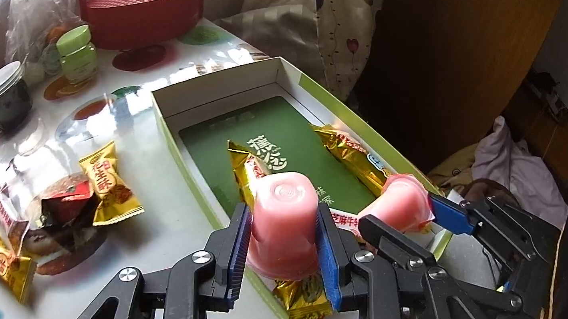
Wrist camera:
If a robot sorting these two by position mixed up its rule and ordered them right-to-left instead of left-to-right, which comes first, the pink plastic jelly cup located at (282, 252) or the yellow snack packet located at (117, 205)?
Answer:
the pink plastic jelly cup
Is the yellow snack packet located at (117, 205)'s pixel x-coordinate greater than half the image width?
Answer:
no
